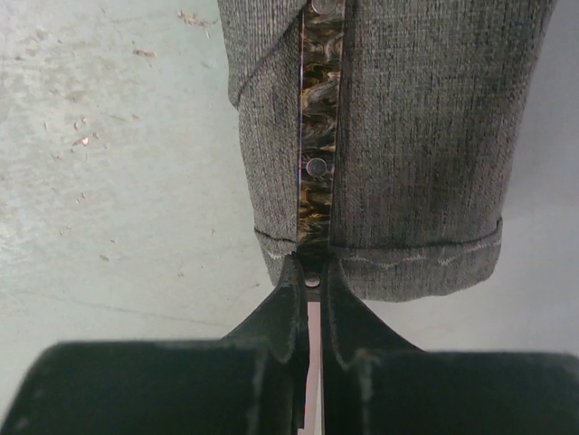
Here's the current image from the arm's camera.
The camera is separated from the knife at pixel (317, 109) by 11.4 cm.
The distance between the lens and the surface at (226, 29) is 10.7 cm.
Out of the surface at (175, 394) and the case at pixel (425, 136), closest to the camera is the surface at (175, 394).
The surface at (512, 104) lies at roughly 11.0 cm from the camera.
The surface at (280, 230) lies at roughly 14.2 cm from the camera.
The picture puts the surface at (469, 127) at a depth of 11.4 cm.
